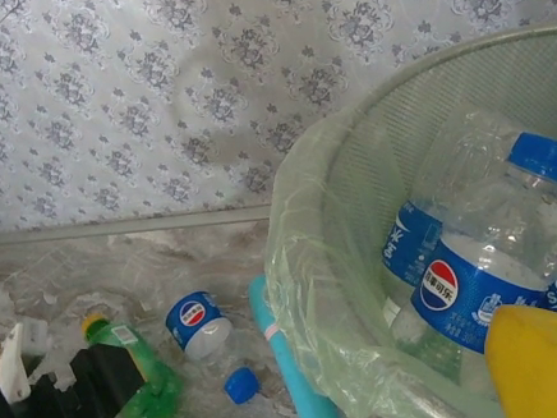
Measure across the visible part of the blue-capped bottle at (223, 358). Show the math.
Physical span ≈ 11.9 cm
Edges: (178, 300), (252, 395)
Apparent span = √((252 − 178)² + (395 − 300)²) = 120 px
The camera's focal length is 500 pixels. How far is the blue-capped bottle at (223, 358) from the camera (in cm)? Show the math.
Distance = focal length × physical span / apparent span = 500 × 11.9 / 120 = 49.6 cm
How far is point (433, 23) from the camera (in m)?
0.48
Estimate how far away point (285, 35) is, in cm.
51.1
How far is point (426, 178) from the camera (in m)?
0.33
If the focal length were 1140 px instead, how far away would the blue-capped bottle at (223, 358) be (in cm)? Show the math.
Distance = focal length × physical span / apparent span = 1140 × 11.9 / 120 = 113.0 cm
